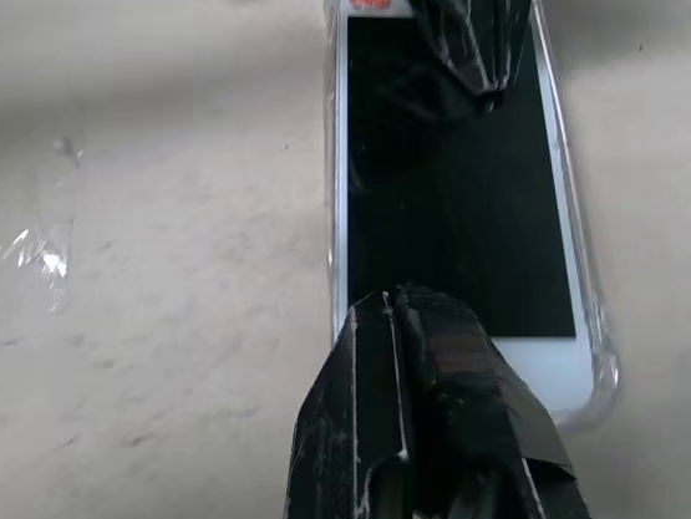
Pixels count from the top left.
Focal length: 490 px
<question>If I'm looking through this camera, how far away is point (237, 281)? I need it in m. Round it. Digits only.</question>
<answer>0.12</answer>
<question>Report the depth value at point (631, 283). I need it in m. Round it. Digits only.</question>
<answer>0.12</answer>
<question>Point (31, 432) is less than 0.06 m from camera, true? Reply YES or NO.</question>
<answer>NO</answer>
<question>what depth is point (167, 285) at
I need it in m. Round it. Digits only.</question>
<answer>0.12</answer>
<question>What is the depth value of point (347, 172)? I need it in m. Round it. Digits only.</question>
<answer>0.12</answer>
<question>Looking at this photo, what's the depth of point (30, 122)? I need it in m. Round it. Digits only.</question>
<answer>0.13</answer>
